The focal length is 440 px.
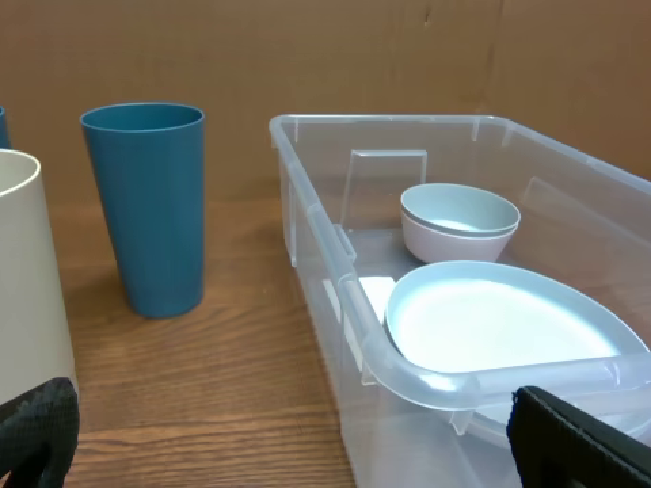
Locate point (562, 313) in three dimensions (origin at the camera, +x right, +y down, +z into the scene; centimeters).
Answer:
(19.8, 5.9, 38.1)

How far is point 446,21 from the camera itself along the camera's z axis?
0.556 metres

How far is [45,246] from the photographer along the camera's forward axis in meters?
0.223

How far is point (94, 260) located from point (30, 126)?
206mm

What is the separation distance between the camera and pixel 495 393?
0.153 meters

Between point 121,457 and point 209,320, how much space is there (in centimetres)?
13.6

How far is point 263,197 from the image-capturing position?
0.608m

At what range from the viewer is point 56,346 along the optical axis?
24.7cm

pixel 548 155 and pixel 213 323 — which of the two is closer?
pixel 213 323

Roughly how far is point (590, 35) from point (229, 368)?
2.072 feet

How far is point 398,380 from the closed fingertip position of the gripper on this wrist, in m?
0.071

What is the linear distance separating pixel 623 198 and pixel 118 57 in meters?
0.522

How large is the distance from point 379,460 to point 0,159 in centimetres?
26.0

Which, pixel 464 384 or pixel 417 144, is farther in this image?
pixel 417 144

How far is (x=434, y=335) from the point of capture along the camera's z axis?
351 mm

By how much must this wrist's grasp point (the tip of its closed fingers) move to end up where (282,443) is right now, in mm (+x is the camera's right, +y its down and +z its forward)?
(-20, 92, 180)

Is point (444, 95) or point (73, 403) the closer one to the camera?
point (73, 403)

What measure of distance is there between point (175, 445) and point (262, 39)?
0.444 meters

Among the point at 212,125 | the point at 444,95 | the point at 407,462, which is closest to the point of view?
the point at 407,462

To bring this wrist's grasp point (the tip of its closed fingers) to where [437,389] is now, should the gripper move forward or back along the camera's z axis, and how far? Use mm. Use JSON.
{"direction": "forward", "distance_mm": 57}

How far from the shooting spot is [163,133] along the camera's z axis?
0.289 meters

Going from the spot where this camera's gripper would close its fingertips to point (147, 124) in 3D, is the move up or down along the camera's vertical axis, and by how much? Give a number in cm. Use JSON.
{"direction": "up", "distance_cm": 13.3}

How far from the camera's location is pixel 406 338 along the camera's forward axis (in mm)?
342

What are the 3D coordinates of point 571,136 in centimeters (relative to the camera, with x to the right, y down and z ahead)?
(36.7, -16.1, 67.9)

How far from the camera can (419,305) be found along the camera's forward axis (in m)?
0.375

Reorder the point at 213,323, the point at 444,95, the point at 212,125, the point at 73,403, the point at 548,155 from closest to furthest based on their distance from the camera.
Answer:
the point at 73,403 < the point at 213,323 < the point at 548,155 < the point at 212,125 < the point at 444,95

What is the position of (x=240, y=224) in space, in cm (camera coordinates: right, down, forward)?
(-10.4, -2.4, 53.5)
